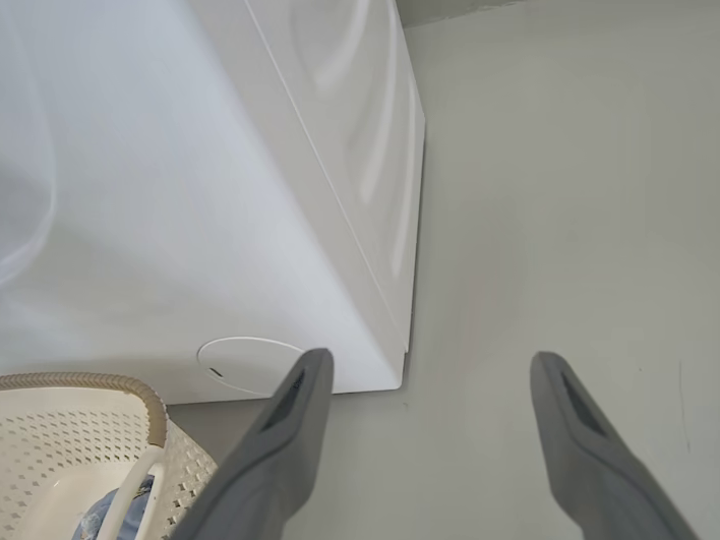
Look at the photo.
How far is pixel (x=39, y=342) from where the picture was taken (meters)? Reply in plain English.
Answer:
Pixel (x=39, y=342) is at a depth of 0.44 meters.
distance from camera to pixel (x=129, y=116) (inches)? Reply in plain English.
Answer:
In this image, the depth of pixel (x=129, y=116) is roughly 9 inches.
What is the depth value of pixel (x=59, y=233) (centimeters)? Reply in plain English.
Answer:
Looking through the camera, pixel (x=59, y=233) is about 32 centimeters away.
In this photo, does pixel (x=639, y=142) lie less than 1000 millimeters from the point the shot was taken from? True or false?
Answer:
true
